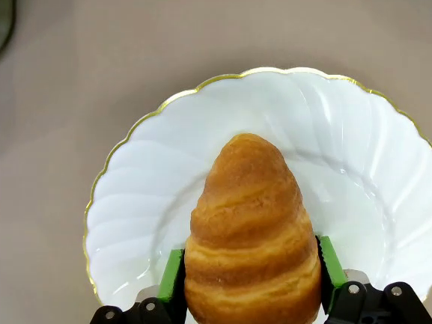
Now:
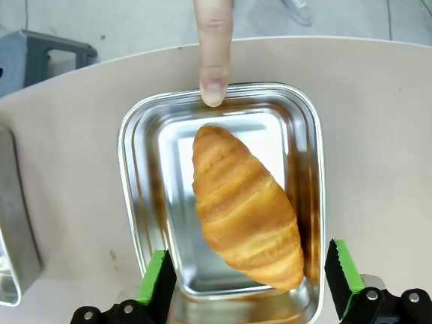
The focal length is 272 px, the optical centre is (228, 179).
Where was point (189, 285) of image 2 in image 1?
out of view
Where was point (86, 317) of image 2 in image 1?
on the gripper
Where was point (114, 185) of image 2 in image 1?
out of view
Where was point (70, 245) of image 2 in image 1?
out of view
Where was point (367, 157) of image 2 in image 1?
out of view
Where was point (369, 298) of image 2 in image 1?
on the gripper
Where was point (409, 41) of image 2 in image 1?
out of view
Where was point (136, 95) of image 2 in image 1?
out of view
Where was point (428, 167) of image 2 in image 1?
out of view
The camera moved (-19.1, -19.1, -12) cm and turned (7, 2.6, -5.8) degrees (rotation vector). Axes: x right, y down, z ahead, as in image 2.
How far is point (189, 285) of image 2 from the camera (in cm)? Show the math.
Match in image 1: out of view, so can't triangulate
Depth by eye ≈ 23.4 cm
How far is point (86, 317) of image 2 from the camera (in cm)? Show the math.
Match in image 1: it moves with the camera, so can't triangulate
Depth by eye ≈ 8.7 cm
